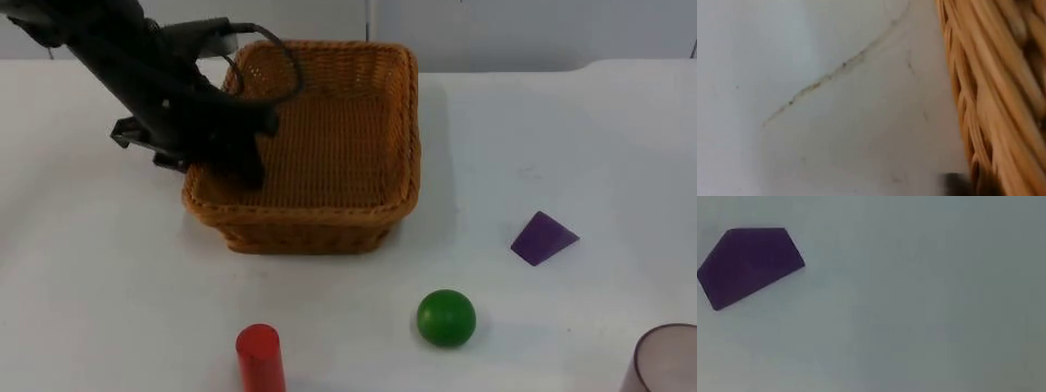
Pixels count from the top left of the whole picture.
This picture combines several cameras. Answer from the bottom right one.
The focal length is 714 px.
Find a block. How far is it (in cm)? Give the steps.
Location: (749, 265)
Edge pixels: (700, 283), (789, 236)
Size in the image = sqrt((789 - 700)^2 + (283 - 236)^2) = 101 px
Physical size: about 5.8 cm
Distance = focal length * physical size / size in the image = 714 * 5.8 / 101 = 41.0 cm
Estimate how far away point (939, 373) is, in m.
0.404
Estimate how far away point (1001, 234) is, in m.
0.436
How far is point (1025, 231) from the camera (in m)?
0.436
